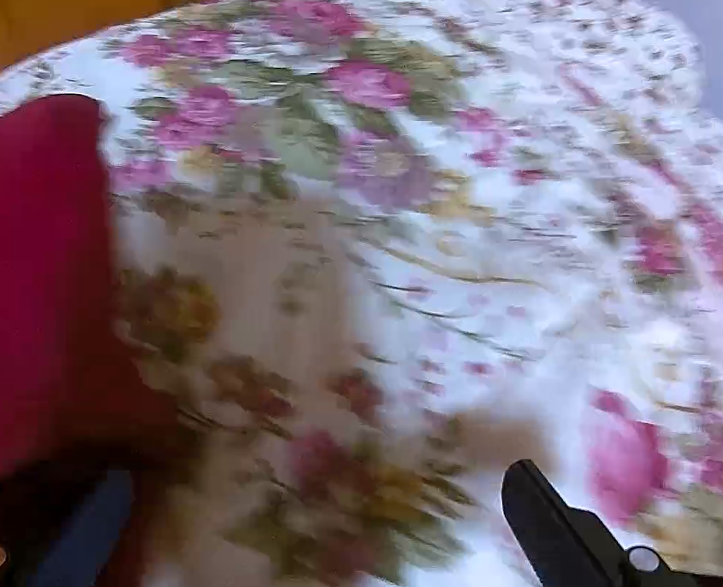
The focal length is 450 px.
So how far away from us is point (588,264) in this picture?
~0.196 meters
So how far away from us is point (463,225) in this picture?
~0.192 meters
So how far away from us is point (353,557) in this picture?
~0.105 meters
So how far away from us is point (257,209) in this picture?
~0.172 meters
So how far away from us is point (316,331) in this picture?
~0.144 meters
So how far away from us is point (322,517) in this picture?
~0.110 meters
